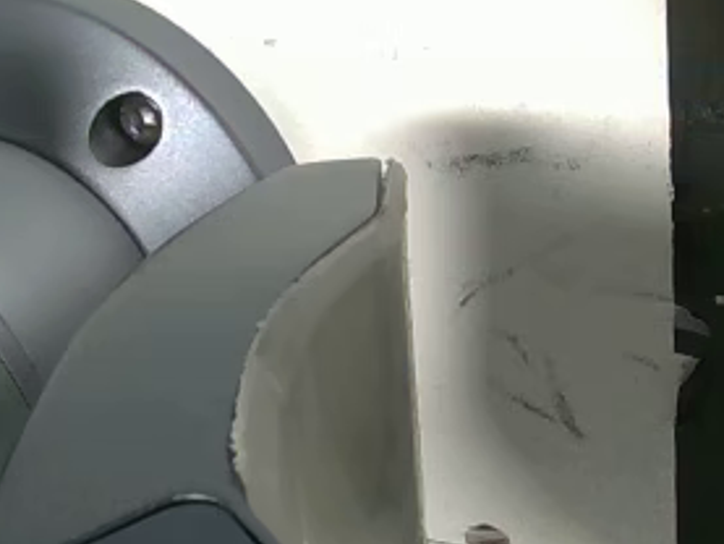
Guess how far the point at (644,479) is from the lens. Maybe 0.194 meters.
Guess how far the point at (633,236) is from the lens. Maybe 0.169 meters.
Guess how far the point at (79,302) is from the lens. Maybe 0.171 meters.
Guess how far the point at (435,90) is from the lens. Maybe 0.170 meters.
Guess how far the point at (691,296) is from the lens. Maybe 0.170 meters.
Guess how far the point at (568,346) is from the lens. Maybe 0.186 meters.
